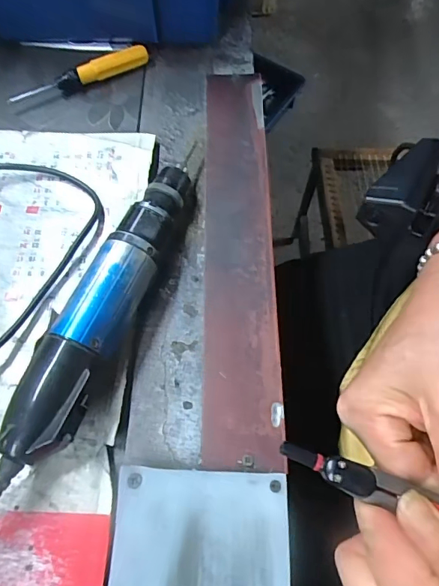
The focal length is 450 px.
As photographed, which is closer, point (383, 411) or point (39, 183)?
point (383, 411)

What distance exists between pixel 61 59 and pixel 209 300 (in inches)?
11.27

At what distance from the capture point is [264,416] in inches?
10.97

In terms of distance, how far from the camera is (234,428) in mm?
274

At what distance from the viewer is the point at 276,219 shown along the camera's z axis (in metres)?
1.104

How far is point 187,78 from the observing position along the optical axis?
405 mm

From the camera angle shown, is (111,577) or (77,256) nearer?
(111,577)

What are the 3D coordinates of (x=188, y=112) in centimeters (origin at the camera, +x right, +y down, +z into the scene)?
(-2.7, -15.5, 38.5)

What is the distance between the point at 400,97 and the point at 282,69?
0.392 meters

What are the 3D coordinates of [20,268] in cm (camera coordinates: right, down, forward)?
(-14.1, -1.8, 32.0)

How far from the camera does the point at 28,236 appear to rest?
33.1cm

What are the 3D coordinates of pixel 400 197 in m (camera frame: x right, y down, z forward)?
(0.098, -0.052, 0.246)

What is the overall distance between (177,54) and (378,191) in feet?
0.870

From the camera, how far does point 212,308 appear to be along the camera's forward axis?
1.014 feet

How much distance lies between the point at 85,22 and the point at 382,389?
459 mm

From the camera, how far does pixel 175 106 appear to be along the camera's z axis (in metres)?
0.388

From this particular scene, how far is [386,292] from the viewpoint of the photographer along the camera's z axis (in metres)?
0.397

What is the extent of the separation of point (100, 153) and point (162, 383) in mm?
194

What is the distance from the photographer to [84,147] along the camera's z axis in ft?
1.194

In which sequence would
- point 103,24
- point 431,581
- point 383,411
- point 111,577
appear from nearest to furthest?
point 431,581, point 383,411, point 111,577, point 103,24

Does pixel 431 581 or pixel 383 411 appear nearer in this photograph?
pixel 431 581

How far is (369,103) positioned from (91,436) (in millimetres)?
1362

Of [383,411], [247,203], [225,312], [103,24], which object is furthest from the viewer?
[103,24]
